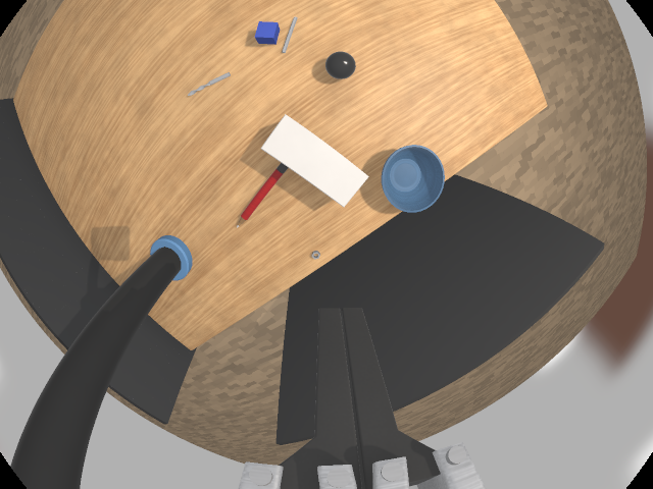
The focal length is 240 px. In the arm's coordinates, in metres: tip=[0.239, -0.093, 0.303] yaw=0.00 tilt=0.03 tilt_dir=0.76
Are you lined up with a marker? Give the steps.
Marker: at (262, 193)
Going straight down, the gripper lands at: (318, 188)
Gap right in the picture ≈ -0.083 m
Gap up in the picture ≈ -0.018 m
Picture right, in the arm's axes = (cos(yaw), sin(yaw)) = (cos(0.00), sin(0.00)) = (1.000, 0.000)
Picture up, in the arm's axes = (-sin(yaw), cos(yaw)) = (0.000, 1.000)
Move = gap right * picture right + gap up * picture up = -0.083 * (1.000, 0.000) + (-0.018) * (0.000, 1.000) = (-0.083, -0.018) m
Target = tip + move = (0.239, -0.093) + (-0.083, -0.018) = (0.156, -0.111) m
Distance to move = sqrt((-0.083)^2 + (-0.018)^2) = 0.085 m
Lined up (within 0.02 m)? 0.085 >= 0.02, so no
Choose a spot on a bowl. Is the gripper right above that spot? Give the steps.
Bowl: at (412, 178)
Going straight down, the gripper lands at: (318, 188)
Gap right in the picture ≈ 0.155 m
Gap up in the picture ≈ 0.013 m
Picture right, in the arm's axes = (cos(yaw), sin(yaw)) = (cos(0.00), sin(0.00)) = (1.000, 0.000)
Picture up, in the arm's axes = (-sin(yaw), cos(yaw)) = (0.000, 1.000)
Move = gap right * picture right + gap up * picture up = 0.155 * (1.000, 0.000) + 0.013 * (0.000, 1.000) = (0.155, 0.013) m
Target = tip + move = (0.239, -0.093) + (0.155, 0.013) = (0.394, -0.080) m
Distance to move = sqrt(0.155^2 + 0.013^2) = 0.156 m
Lined up (within 0.02 m)? 0.156 >= 0.02, so no
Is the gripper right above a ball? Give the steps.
Ball: at (340, 65)
Going straight down, the gripper lands at: (318, 188)
Gap right in the picture ≈ 0.023 m
Gap up in the picture ≈ 0.170 m
Picture right, in the arm's axes = (cos(yaw), sin(yaw)) = (cos(0.00), sin(0.00)) = (1.000, 0.000)
Picture up, in the arm's axes = (-sin(yaw), cos(yaw)) = (0.000, 1.000)
Move = gap right * picture right + gap up * picture up = 0.023 * (1.000, 0.000) + 0.170 * (0.000, 1.000) = (0.023, 0.170) m
Target = tip + move = (0.239, -0.093) + (0.023, 0.170) = (0.262, 0.077) m
Distance to move = sqrt(0.023^2 + 0.170^2) = 0.172 m
Lined up (within 0.02 m)? 0.172 >= 0.02, so no
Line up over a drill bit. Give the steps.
Drill bit: at (210, 83)
Going straight down, the gripper lands at: (318, 188)
Gap right in the picture ≈ -0.168 m
Gap up in the picture ≈ 0.161 m
Picture right, in the arm's axes = (cos(yaw), sin(yaw)) = (cos(0.00), sin(0.00)) = (1.000, 0.000)
Picture up, in the arm's axes = (-sin(yaw), cos(yaw)) = (0.000, 1.000)
Move = gap right * picture right + gap up * picture up = -0.168 * (1.000, 0.000) + 0.161 * (0.000, 1.000) = (-0.168, 0.161) m
Target = tip + move = (0.239, -0.093) + (-0.168, 0.161) = (0.071, 0.068) m
Distance to move = sqrt((-0.168)^2 + 0.161^2) = 0.233 m
Lined up already (within 0.02 m)? 0.233 >= 0.02, so no
